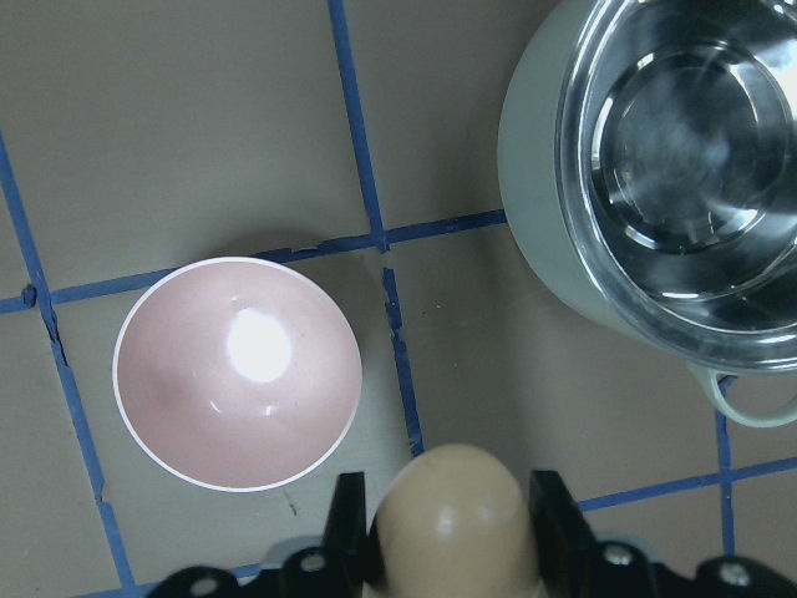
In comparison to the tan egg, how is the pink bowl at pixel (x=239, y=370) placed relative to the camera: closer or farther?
farther
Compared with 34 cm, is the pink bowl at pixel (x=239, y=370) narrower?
yes
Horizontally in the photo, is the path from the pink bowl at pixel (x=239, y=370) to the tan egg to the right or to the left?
right
